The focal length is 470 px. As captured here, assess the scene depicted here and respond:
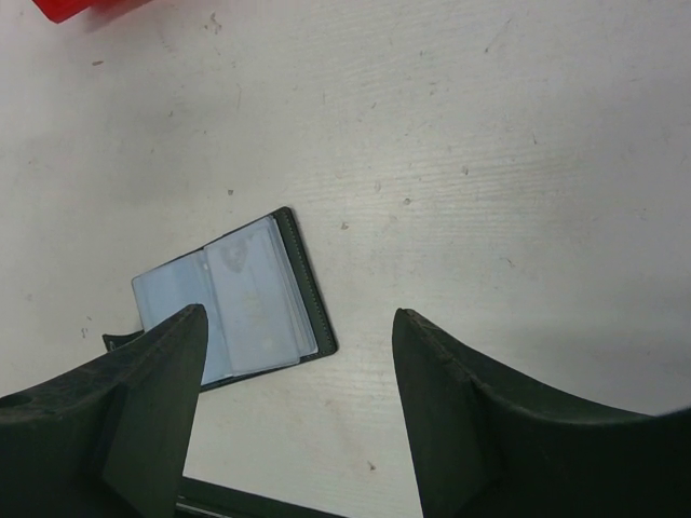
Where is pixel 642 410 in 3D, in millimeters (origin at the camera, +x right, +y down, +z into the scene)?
(150, 77, 248)

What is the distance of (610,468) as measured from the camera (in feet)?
0.167

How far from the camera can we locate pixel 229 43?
13.27 inches

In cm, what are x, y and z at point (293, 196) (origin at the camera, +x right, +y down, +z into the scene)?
(-3.6, -4.3, 32.0)

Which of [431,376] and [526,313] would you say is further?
[526,313]

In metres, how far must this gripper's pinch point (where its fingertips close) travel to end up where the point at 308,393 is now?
0.186

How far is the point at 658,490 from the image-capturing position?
0.045 metres

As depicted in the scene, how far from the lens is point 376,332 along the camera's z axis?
30.0 centimetres

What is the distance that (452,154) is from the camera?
0.280m

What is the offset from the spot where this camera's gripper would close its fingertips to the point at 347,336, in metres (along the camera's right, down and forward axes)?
(0.016, 0.032, 0.159)

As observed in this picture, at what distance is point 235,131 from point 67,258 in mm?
211

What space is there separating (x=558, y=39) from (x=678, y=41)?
53 millimetres

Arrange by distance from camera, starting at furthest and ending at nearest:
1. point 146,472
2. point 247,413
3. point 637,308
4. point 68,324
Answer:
point 68,324, point 247,413, point 637,308, point 146,472

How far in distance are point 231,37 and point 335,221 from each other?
0.525ft

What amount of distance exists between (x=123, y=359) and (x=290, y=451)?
0.852ft

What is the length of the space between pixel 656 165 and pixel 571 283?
7.0cm

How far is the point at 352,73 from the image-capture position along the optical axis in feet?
0.990

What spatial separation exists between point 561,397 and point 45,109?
0.490 metres

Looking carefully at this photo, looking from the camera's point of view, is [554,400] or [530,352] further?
[530,352]

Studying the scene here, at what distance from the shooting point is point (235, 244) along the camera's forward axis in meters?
0.328

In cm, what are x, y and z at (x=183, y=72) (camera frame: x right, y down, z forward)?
(-12.6, -14.5, 35.3)

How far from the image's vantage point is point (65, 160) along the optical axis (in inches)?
16.04

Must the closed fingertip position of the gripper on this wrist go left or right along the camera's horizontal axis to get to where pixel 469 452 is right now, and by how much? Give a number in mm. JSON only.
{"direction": "right", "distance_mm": 36}

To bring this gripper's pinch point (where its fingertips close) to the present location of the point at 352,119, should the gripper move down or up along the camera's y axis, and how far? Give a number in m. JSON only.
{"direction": "up", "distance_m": 0.108}

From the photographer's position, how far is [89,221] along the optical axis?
39.7 centimetres

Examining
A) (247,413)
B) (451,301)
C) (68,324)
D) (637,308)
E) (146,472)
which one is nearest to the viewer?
(146,472)

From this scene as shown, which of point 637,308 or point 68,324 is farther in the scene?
point 68,324
